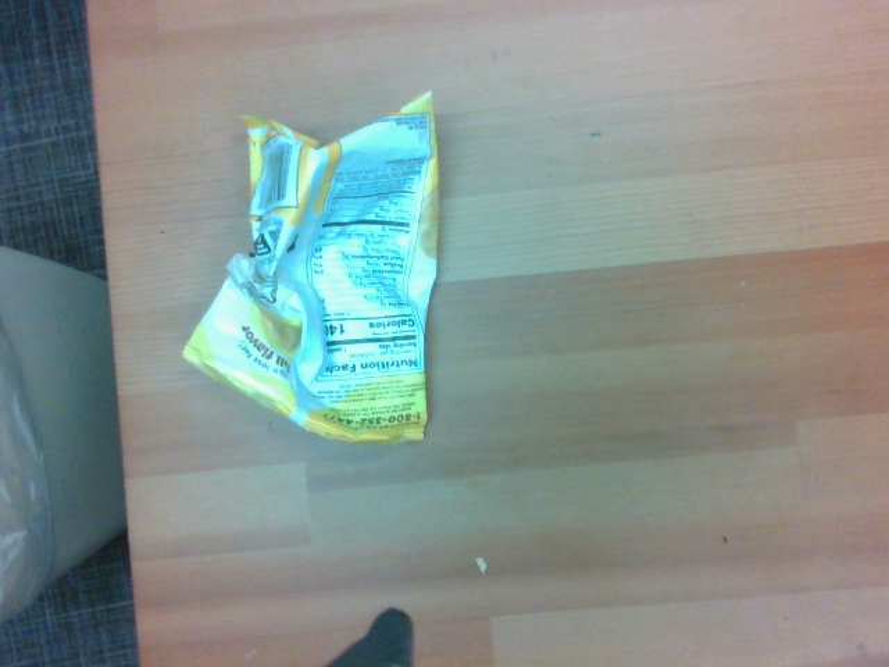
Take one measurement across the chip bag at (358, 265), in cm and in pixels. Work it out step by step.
Real size ≈ 9.6 cm
Edges: (233, 258), (434, 270)
Apparent size = sqrt((434 - 233)^2 + (270 - 258)^2) = 201 px
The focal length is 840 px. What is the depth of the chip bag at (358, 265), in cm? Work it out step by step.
Depth = focal length * real size / apparent size = 840 * 9.6 / 201 = 40.1 cm
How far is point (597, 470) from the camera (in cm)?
42.2
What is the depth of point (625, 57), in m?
0.427
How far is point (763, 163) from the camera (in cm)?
42.4
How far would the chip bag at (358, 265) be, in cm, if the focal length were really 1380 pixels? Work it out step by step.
Depth = focal length * real size / apparent size = 1380 * 9.6 / 201 = 65.9 cm
